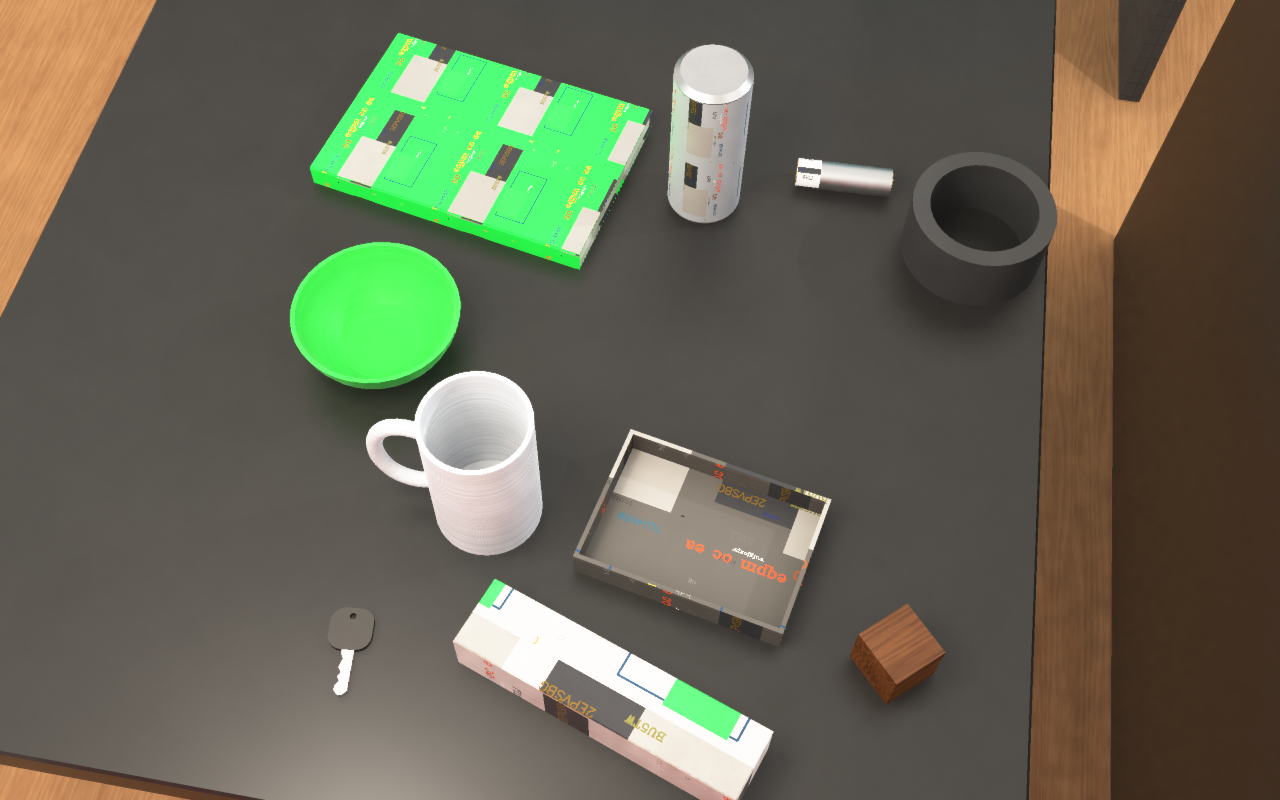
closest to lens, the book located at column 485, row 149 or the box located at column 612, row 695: the box
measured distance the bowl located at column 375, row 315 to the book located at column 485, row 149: 15.7 centimeters
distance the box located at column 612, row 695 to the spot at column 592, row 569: 9.3 centimeters
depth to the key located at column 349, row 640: 85.6 centimeters
